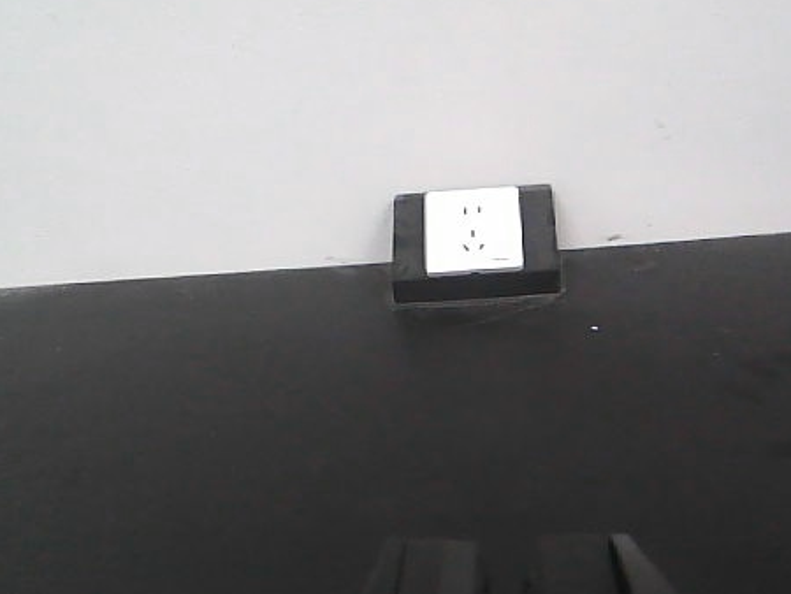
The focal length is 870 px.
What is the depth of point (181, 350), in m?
0.728
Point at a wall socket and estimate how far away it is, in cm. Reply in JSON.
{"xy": [473, 227], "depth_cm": 76.5}
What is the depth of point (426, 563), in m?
0.106
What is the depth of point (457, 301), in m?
0.758
